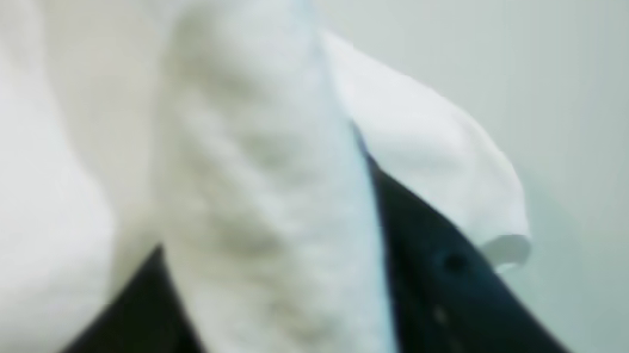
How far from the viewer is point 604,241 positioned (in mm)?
248

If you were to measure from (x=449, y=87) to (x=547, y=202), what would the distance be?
60mm

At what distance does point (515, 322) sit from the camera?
7.6cm

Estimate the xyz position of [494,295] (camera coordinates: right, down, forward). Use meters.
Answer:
(0.023, 0.015, 0.082)

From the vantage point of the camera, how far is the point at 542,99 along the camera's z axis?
0.278m

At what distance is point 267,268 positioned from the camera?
8.9 centimetres

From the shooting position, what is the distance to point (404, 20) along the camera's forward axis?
0.904 feet

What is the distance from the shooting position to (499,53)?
0.932 feet

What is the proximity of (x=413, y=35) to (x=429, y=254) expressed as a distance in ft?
0.646

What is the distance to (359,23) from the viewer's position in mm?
266

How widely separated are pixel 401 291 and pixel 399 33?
197mm

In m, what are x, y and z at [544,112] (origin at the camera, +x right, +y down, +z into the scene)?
(0.098, -0.027, 0.274)

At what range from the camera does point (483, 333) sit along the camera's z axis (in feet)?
0.244

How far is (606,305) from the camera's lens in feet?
0.763

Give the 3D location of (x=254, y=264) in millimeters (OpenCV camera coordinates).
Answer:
(-8, 12, 89)
